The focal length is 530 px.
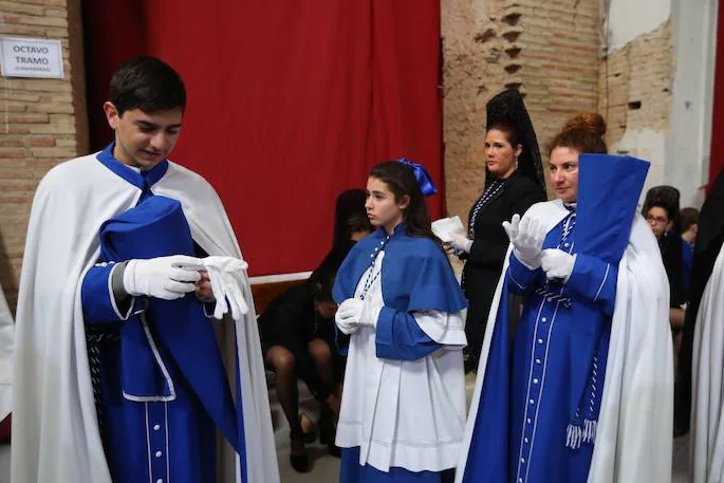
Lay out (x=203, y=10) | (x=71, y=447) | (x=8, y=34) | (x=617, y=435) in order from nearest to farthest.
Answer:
(x=71, y=447)
(x=617, y=435)
(x=8, y=34)
(x=203, y=10)

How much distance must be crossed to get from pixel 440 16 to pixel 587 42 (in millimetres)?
1513

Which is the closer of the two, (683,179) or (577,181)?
(577,181)

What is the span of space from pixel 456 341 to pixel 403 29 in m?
3.90

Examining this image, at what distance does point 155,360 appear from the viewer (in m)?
1.61

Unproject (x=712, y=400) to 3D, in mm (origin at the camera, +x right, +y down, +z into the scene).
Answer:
(1555, 701, 2276)

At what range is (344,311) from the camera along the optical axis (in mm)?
2168

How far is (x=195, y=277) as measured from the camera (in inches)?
57.4

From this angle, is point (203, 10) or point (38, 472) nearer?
point (38, 472)

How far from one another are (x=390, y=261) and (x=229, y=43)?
3008 mm

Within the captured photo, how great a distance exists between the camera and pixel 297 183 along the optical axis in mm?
4677

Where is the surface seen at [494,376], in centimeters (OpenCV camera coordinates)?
(54, 55, 216)

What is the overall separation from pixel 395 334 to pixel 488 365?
1.48 ft

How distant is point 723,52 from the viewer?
4970mm

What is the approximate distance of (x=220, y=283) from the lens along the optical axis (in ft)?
4.90

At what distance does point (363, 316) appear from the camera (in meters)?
2.11

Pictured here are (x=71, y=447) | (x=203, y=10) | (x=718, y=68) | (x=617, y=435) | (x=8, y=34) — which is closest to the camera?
(x=71, y=447)

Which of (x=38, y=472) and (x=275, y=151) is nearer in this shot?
(x=38, y=472)

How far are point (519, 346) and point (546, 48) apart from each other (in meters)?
3.84

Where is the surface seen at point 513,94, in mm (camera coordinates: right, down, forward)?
(831, -806, 2839)

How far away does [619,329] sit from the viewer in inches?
72.4

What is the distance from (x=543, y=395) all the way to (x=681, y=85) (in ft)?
14.0

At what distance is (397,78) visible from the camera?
4.99m
